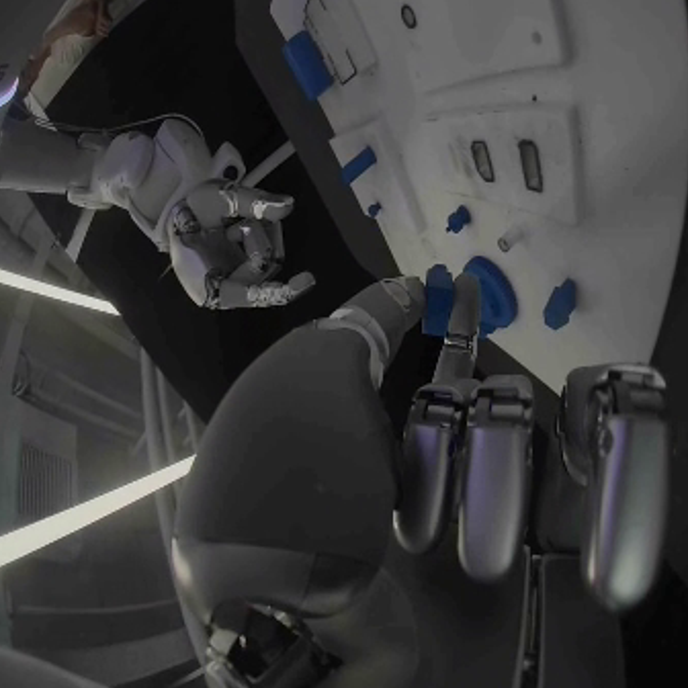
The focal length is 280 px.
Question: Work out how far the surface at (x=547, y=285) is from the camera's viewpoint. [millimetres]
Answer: Approximately 159 millimetres

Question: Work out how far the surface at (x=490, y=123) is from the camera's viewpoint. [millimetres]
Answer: Approximately 121 millimetres

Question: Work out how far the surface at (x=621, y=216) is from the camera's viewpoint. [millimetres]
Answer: Approximately 83 millimetres

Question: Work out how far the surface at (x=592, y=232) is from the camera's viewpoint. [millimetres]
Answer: Approximately 104 millimetres

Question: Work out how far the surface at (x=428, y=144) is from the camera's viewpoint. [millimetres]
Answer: Approximately 181 millimetres

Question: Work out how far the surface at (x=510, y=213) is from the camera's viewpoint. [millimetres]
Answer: Approximately 159 millimetres

